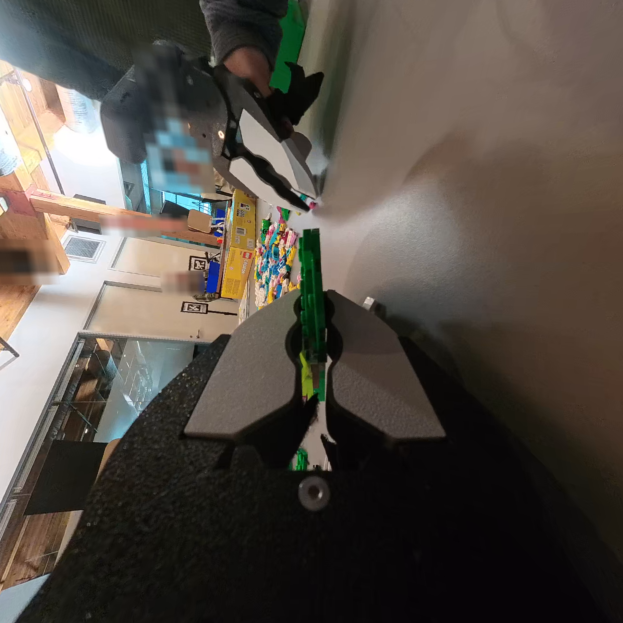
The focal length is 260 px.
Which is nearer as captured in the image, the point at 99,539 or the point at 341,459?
the point at 99,539

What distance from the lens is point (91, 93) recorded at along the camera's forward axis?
0.627 metres

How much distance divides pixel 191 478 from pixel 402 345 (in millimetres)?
71

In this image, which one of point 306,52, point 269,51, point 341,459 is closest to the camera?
point 341,459

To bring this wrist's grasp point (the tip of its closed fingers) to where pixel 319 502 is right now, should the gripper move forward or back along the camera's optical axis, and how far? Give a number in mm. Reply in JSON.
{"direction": "back", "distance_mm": 92}

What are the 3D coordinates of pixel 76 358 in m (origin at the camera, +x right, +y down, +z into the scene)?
(-3.157, 0.630, 3.510)

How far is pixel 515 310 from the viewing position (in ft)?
0.266

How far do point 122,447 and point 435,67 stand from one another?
0.196 meters

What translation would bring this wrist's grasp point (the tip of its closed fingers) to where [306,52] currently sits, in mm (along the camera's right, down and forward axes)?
(-8, -383, 252)

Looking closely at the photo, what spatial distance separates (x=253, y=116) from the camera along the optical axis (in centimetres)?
22.1

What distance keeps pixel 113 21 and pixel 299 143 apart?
640 millimetres

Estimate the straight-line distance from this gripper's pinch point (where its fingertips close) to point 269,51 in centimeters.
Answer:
26.5

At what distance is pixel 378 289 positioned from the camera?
0.489 feet

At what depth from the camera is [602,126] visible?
6.7 cm

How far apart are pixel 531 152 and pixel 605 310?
0.053 metres

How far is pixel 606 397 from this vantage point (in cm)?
6.0

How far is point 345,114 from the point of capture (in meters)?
0.227

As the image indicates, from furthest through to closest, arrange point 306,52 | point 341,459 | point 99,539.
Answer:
point 306,52 → point 341,459 → point 99,539

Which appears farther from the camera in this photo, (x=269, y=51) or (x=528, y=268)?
(x=269, y=51)

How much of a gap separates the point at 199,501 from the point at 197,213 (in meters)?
3.242

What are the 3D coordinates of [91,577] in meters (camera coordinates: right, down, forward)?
(-0.033, 0.040, 0.040)

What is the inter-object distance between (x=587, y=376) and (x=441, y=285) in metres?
0.054

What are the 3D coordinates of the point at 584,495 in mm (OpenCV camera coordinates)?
(65, 44, 62)

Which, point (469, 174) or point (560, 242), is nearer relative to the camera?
point (560, 242)

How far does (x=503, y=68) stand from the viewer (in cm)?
9.5

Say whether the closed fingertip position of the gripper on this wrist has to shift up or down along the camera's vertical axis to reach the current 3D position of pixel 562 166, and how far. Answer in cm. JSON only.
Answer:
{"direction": "up", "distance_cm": 3.2}

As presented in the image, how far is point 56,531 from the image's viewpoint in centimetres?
285.9
